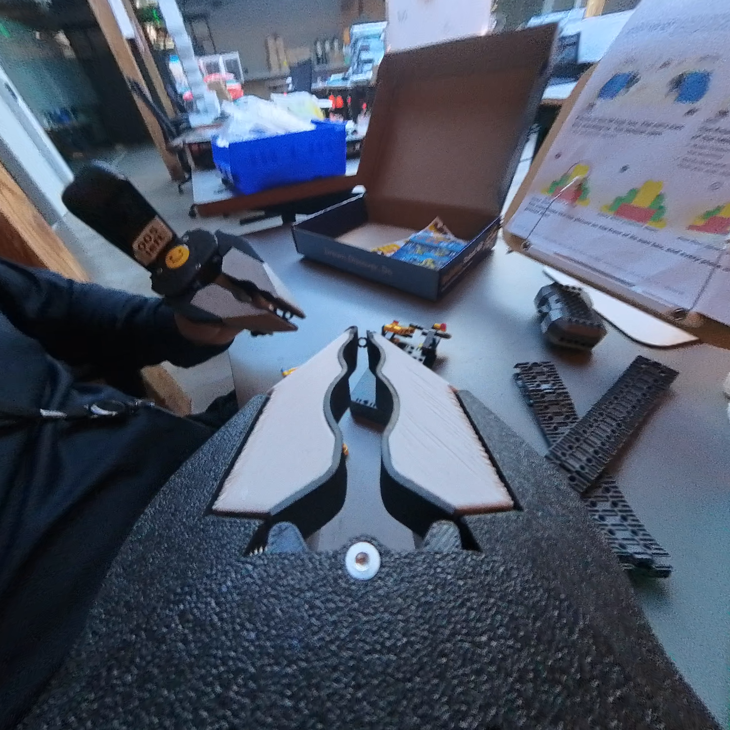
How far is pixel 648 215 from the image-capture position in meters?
0.333

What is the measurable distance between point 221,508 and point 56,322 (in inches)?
18.87

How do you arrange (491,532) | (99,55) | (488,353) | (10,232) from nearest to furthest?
(491,532) < (488,353) < (10,232) < (99,55)

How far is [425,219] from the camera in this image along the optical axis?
0.649 metres

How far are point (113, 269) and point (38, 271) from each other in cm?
273.2

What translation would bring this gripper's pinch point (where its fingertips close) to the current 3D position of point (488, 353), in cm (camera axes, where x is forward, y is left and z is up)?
(23.8, -15.8, 0.1)

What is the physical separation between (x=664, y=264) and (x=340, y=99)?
439.7cm

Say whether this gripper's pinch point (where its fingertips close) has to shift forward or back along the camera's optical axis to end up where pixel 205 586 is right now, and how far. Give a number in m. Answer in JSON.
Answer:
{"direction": "back", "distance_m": 0.104}

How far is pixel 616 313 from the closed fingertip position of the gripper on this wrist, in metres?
0.438

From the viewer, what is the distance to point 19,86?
3706 millimetres

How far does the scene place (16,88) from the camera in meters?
3.677

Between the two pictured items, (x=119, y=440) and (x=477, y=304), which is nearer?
(x=119, y=440)

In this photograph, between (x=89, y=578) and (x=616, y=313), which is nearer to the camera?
(x=89, y=578)

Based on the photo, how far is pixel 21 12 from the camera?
4.062 metres

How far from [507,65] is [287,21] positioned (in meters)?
6.817

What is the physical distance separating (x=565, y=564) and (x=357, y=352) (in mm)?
89

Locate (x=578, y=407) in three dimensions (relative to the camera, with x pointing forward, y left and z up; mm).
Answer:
(322, -225, -44)

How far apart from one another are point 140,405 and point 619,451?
48.4 centimetres

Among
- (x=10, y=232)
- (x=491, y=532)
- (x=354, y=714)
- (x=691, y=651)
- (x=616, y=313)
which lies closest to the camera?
(x=354, y=714)

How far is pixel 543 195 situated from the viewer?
424 mm

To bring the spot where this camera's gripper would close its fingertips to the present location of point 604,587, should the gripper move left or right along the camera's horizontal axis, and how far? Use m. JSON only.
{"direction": "right", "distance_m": 0.041}

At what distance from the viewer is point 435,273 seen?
442 millimetres

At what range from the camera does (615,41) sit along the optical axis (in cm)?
35.8

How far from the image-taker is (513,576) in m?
0.050

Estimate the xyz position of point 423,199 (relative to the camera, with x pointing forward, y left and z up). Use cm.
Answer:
(63.4, -12.2, 34.3)

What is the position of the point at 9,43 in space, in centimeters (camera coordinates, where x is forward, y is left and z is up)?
(374.7, 434.7, 393.7)

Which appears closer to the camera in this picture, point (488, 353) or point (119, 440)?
point (119, 440)
